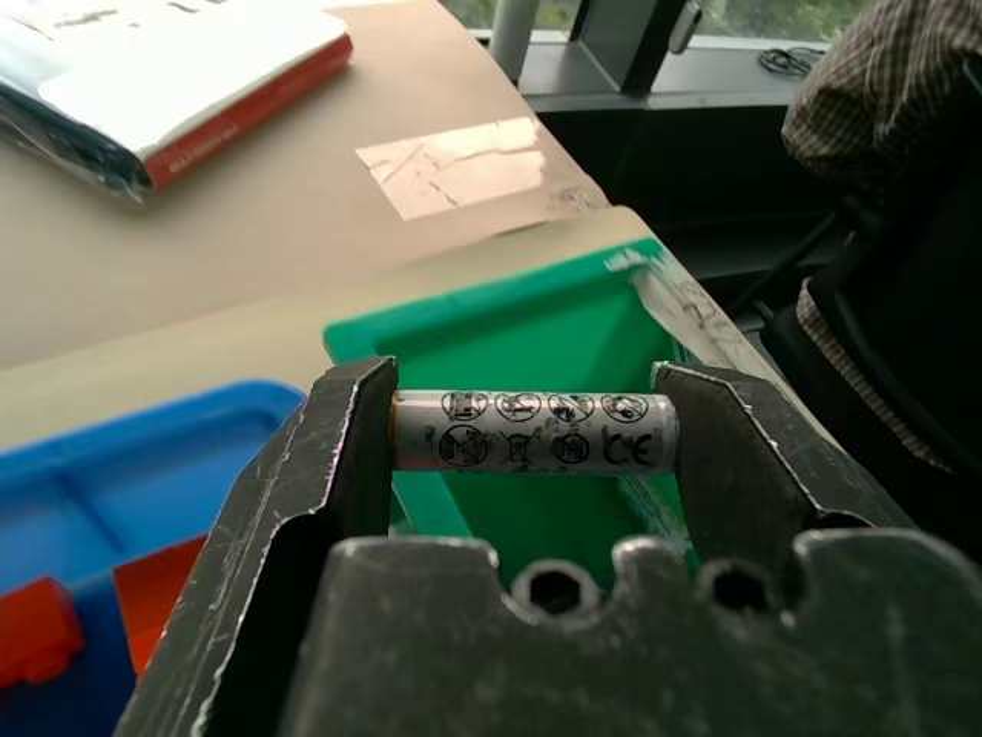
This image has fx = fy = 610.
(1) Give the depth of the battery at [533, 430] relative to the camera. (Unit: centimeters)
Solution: 9.9 centimeters
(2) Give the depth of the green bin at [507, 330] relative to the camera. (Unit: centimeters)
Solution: 19.3 centimeters
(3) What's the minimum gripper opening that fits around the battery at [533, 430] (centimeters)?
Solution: 1.3 centimeters
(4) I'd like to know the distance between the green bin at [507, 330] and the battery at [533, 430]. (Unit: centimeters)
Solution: 9.7 centimeters
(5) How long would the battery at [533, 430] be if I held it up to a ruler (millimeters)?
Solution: 46 millimeters
